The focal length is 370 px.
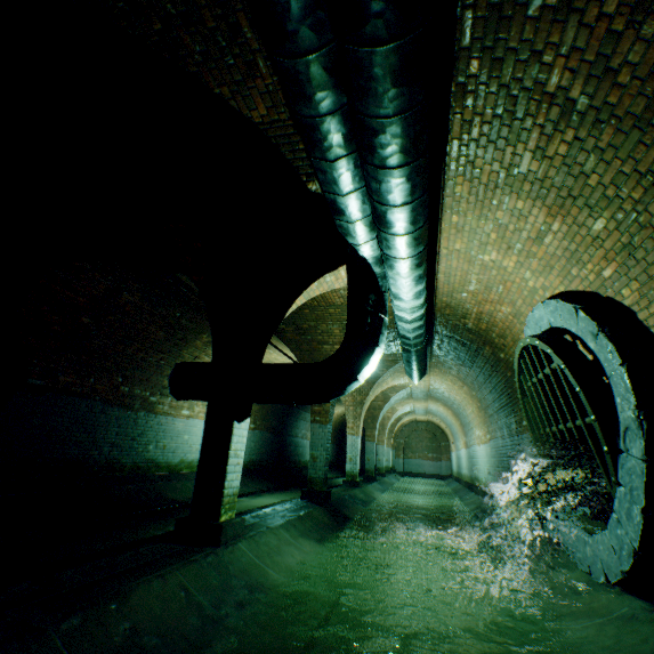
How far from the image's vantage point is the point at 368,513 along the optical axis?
980 cm

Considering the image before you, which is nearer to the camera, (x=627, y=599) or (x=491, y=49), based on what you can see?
(x=491, y=49)

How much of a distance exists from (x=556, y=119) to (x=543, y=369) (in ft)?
10.4

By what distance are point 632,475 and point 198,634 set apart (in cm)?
398

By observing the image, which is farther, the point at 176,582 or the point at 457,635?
the point at 457,635

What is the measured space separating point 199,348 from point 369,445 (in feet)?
36.0

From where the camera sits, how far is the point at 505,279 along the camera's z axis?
5782 millimetres

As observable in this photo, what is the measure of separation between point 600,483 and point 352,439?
10446 mm

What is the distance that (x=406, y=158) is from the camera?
9.70 ft

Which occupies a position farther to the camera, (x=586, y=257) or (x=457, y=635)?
(x=586, y=257)

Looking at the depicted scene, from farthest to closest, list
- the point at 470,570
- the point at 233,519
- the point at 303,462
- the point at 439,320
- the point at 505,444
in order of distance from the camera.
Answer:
the point at 303,462 > the point at 505,444 > the point at 439,320 > the point at 470,570 > the point at 233,519

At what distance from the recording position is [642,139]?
277cm

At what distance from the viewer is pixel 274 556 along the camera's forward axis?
4.75m

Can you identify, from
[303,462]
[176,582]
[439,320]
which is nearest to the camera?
[176,582]

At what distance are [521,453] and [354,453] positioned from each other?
6.78m

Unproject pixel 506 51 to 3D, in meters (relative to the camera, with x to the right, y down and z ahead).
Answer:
(1.45, -2.23, 2.92)

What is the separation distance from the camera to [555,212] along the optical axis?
400 cm

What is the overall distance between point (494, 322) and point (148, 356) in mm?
8582

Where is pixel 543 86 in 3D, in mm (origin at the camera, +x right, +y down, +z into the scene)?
(1803, -2003, 3003)

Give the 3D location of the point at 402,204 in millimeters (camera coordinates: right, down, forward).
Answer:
(724, -1173, 3485)

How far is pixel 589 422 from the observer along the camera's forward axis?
4.09 meters

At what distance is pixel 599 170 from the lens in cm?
323

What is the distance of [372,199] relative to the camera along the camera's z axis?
3595 mm
